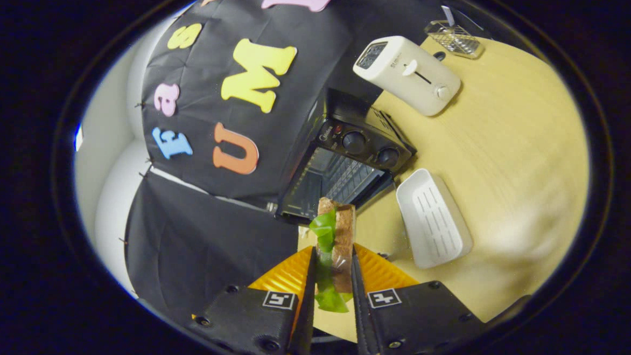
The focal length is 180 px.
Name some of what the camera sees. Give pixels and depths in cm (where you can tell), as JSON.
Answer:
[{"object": "oven", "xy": [345, 162]}, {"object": "white ridged tray", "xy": [434, 219], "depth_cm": 19.7}, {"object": "table", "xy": [518, 157]}, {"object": "small wire rack", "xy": [456, 36]}, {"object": "white toaster", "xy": [407, 74], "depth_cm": 18.9}]

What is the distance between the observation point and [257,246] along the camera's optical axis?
1.119m

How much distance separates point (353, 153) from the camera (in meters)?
0.265

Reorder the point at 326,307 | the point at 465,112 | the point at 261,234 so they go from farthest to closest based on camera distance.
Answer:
the point at 261,234, the point at 465,112, the point at 326,307

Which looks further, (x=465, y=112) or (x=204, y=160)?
(x=204, y=160)

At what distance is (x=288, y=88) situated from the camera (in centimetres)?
60.8

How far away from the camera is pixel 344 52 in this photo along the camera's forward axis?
460 millimetres

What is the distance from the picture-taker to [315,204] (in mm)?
466

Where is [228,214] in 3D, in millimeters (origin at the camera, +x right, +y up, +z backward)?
(-621, -297, -1092)

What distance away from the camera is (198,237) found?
1.027 m

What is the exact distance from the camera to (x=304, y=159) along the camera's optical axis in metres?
0.297

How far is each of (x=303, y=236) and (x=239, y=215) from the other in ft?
1.865

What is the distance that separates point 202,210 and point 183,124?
731 mm

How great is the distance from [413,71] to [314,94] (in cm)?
50.0

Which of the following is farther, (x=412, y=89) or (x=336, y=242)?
(x=412, y=89)

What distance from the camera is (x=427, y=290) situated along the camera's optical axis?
5.2 cm

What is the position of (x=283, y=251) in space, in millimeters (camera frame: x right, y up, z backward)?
(-241, -613, -1140)

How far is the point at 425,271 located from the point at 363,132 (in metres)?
0.262
